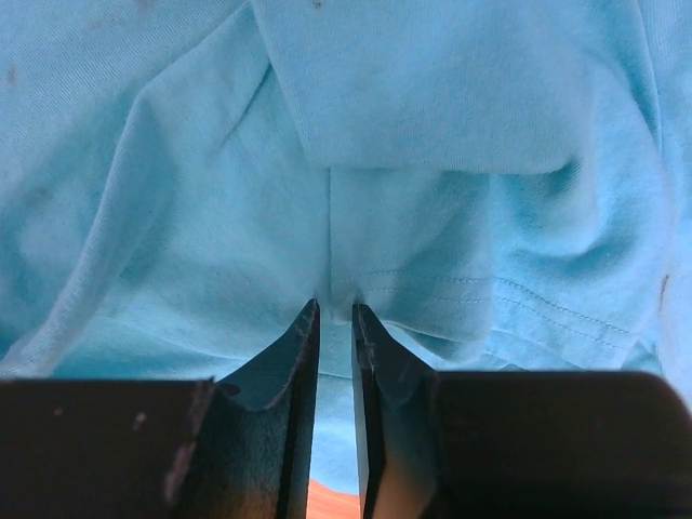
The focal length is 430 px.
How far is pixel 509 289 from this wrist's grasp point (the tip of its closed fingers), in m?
0.062

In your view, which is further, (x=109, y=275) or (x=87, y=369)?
(x=87, y=369)

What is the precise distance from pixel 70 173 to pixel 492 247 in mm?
130

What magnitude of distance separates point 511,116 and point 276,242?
7.4 centimetres

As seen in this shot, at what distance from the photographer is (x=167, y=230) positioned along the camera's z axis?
123mm

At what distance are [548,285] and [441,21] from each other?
0.301ft

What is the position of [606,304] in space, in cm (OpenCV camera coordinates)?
(8.7, 1.4, 14.1)

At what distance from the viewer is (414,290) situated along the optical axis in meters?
0.138

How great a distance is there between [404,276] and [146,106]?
88mm

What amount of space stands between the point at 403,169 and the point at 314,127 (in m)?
0.030

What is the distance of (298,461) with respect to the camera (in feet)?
0.248

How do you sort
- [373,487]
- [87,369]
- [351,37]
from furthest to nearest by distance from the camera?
[87,369] > [351,37] > [373,487]

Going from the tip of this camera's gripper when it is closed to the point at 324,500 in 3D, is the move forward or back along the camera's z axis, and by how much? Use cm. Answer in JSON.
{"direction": "forward", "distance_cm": 6.5}

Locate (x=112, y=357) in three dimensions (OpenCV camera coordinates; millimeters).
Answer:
(-80, 33, 144)

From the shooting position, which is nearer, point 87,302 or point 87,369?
point 87,302

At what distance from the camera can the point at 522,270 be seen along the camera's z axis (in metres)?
0.147

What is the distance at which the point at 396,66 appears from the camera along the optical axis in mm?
102

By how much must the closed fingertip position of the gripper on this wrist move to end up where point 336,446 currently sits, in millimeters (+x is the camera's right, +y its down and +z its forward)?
(-1, 58, 25)

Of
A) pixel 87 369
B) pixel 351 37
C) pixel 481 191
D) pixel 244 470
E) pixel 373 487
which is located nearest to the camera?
pixel 244 470

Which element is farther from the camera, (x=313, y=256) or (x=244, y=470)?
(x=313, y=256)

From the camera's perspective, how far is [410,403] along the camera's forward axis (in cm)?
4.2

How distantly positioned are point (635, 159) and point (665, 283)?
59 mm

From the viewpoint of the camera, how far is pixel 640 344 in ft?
0.537

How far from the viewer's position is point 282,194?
0.124 meters

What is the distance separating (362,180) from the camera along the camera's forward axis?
0.409ft

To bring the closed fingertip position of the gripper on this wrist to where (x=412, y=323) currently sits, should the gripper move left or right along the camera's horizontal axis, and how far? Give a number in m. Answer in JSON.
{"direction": "right", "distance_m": 0.025}

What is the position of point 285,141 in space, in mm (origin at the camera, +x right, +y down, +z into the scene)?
(-17, -33, 117)
